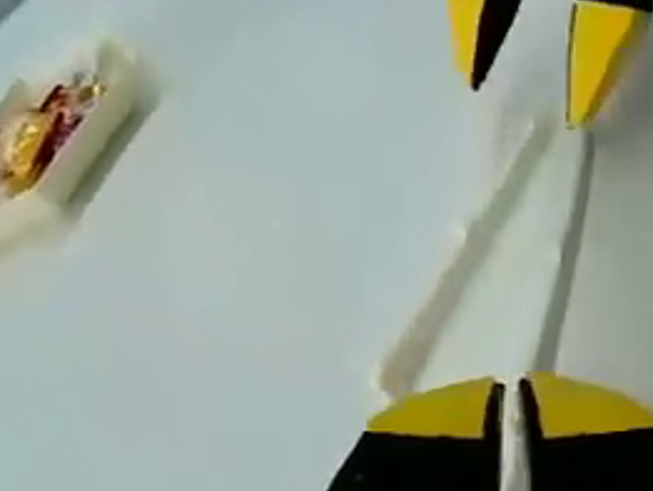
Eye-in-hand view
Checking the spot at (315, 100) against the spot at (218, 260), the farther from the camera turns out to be the spot at (315, 100).
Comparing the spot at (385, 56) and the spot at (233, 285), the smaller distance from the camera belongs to the spot at (233, 285).
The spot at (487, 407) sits 0.099 meters from the camera.
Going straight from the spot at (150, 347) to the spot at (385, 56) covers 0.194 meters.
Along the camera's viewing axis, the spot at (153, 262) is 0.250 meters out.
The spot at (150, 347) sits 0.221 meters from the camera.
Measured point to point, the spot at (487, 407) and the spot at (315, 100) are 0.212 meters apart.
